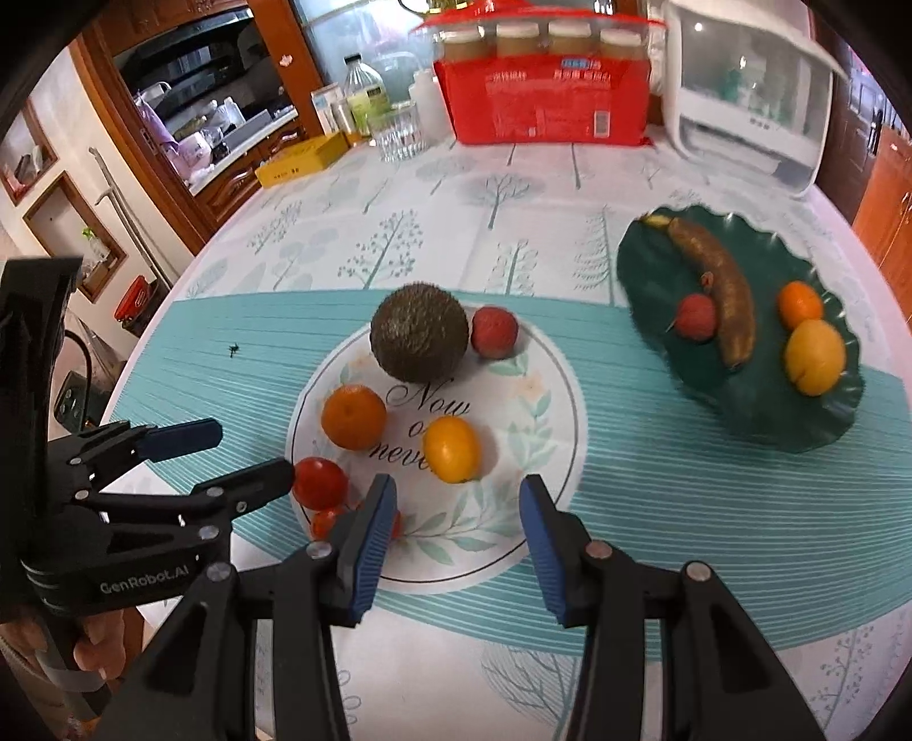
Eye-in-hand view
(1) Would nudging the red lychee leftward in the camera's view give it more room from the brown banana?
Solution: Yes.
(2) After rotating the image a quarter turn to the left, would the brown banana sit above or below the red lychee?
Solution: Above.
